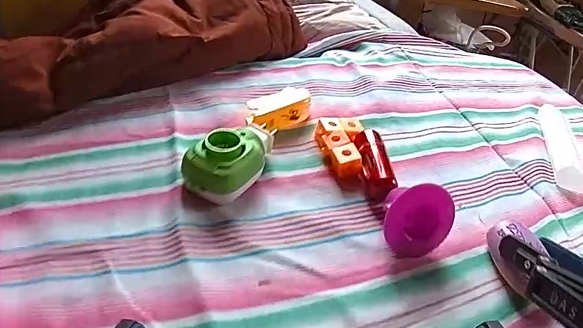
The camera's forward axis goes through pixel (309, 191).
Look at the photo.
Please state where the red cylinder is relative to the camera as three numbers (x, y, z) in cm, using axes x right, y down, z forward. (5.8, -3.7, 31.3)
